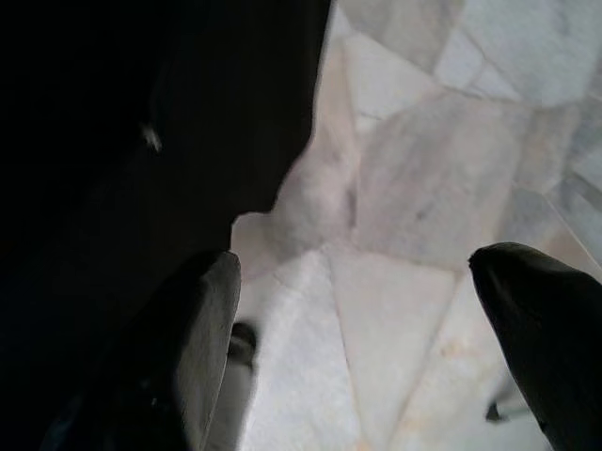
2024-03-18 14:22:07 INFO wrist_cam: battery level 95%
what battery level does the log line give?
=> the log gives a battery level of 95%.
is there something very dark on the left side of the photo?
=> yes, a large black shape
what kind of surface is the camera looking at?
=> a pale, marble-like stone floor
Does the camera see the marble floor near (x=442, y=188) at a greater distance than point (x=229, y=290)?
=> Yes.
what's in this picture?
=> a blurry view of a pale stone floor with irregular pieces, a big dark shape covering the left side, and dark gripper fingers at the bottom edges.
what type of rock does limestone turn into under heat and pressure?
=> marble
